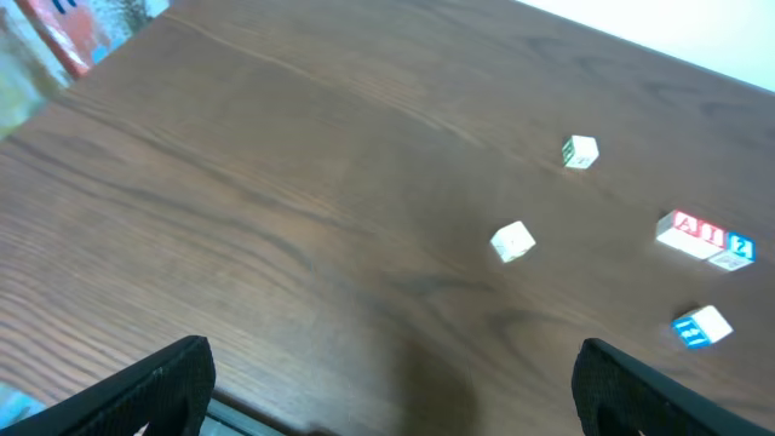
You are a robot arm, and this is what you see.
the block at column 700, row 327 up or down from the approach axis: Down.
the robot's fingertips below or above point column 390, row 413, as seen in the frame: Above.
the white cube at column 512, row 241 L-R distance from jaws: Right by 13.1 cm.
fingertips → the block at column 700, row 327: 44.1 cm.
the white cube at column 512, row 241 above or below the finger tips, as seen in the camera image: Above.
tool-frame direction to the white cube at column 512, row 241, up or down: Down.
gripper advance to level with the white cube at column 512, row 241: 29.8 cm.
